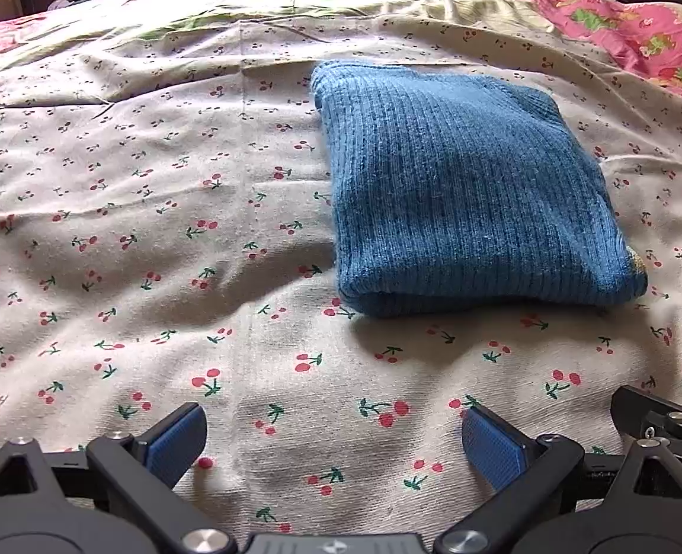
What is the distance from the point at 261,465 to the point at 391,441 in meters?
0.047

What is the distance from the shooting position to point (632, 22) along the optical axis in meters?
0.606

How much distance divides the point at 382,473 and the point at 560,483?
8.2 cm

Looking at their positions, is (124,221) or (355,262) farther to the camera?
(124,221)

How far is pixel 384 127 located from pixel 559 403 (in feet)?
0.523

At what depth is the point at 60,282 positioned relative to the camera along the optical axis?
225mm

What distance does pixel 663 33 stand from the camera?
0.538 metres

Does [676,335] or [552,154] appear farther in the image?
[552,154]

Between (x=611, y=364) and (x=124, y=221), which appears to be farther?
(x=124, y=221)

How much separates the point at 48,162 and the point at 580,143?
0.444m

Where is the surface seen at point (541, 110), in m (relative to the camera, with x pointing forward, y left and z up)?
(0.281, -0.145, 0.123)

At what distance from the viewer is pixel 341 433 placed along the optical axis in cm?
15.2

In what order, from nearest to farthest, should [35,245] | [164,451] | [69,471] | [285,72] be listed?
[69,471]
[164,451]
[35,245]
[285,72]

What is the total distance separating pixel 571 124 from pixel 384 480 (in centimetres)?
33.9

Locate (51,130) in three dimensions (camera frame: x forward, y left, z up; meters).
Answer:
(0.336, 0.272, 0.144)

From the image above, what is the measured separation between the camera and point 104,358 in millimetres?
173

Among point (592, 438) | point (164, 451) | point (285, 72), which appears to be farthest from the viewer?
point (285, 72)

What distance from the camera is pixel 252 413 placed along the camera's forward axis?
6.25 inches

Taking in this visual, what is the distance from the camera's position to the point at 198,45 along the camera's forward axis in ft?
1.547

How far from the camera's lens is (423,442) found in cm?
15.0

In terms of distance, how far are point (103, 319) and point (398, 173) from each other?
0.556ft

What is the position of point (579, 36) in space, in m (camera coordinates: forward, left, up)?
(0.580, -0.397, 0.410)

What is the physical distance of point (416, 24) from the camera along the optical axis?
493mm
